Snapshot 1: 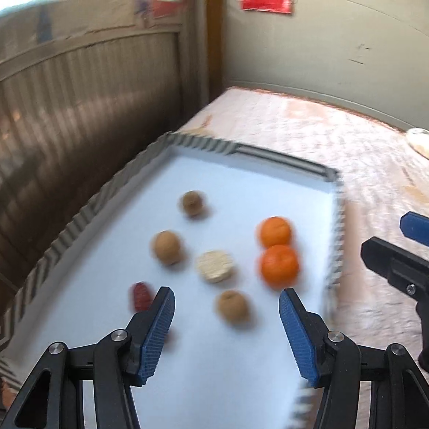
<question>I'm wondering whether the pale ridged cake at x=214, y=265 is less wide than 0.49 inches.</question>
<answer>no</answer>
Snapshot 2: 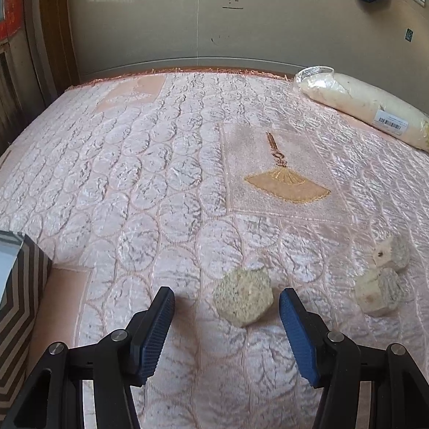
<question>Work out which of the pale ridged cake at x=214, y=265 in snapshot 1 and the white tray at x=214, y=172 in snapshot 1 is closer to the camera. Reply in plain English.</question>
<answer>the pale ridged cake</answer>
